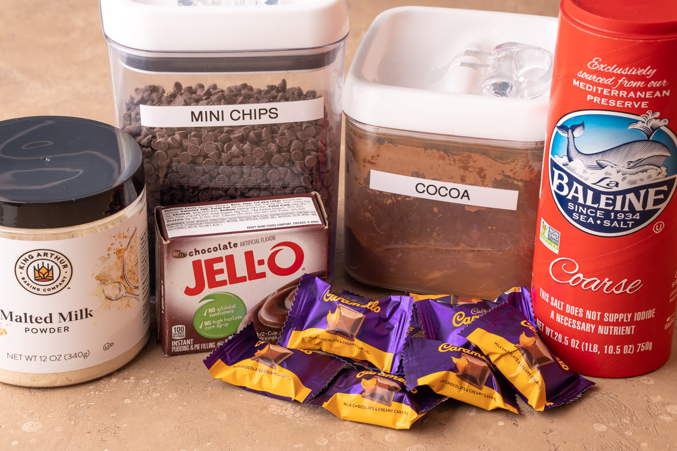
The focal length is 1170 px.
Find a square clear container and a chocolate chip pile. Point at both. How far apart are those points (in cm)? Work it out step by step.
Square clear container: at (443, 153), depth ≈ 62.2 cm
Chocolate chip pile: at (233, 148), depth ≈ 62.6 cm
Offset in the image plane ≈ 11.2 cm
Depth offset = 62.6 - 62.2 = 0.4 cm
Total distance = √(offset in the image plane² + depth offset²) = √(11.2² + 0.4²) = 11.2 cm
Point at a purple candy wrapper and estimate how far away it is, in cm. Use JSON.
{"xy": [271, 368], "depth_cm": 59.0}
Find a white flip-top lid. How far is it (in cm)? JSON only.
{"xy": [434, 75], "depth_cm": 68.6}
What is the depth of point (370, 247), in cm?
66.5
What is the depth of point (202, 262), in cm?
60.1
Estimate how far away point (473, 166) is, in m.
0.621
